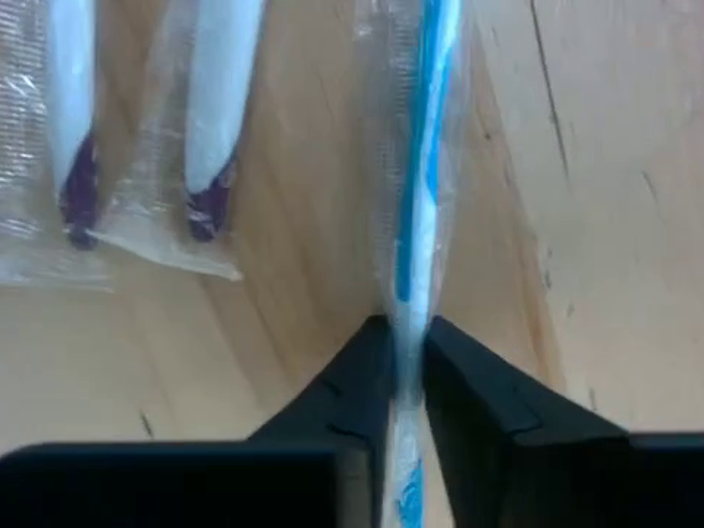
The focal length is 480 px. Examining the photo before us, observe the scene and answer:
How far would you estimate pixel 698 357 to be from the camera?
0.100m

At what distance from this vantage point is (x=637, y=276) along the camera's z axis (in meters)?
0.093

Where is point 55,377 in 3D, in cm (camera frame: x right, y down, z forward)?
(-6.2, 2.4, 10.2)

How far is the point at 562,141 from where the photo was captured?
0.271 feet

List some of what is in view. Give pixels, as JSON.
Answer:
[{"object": "wrapped blue-and-white toothbrush", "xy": [418, 175]}]

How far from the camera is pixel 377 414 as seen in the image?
6.6cm

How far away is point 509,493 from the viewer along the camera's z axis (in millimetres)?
61

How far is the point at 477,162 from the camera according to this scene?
8.6cm

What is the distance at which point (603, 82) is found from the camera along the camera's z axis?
80 millimetres

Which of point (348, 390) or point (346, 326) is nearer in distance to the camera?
point (348, 390)

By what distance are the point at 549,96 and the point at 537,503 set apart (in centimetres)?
6.4

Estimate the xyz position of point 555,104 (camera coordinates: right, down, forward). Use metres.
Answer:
(0.035, -0.027, 0.081)

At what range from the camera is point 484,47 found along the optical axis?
3.18 inches

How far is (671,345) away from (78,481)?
10.8 cm

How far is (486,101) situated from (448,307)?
4.0 cm

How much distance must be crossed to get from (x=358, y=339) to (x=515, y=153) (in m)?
0.044

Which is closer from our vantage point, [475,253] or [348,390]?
[348,390]
